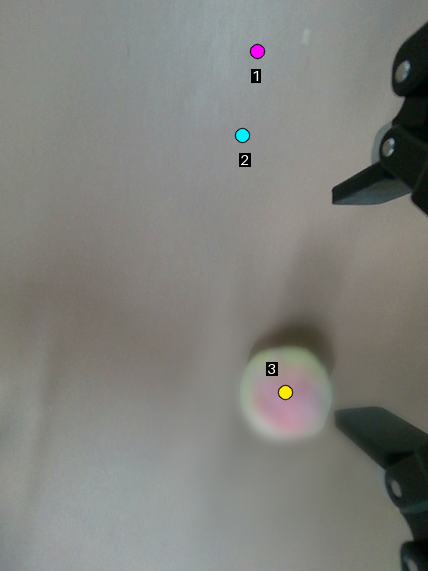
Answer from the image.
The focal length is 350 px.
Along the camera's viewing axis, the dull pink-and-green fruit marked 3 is 26.7 centimetres out.
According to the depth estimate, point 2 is 28.4 centimetres from the camera.
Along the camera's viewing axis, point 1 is 27.1 centimetres out.
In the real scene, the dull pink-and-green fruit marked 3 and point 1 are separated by 26.9 centimetres, point to point.
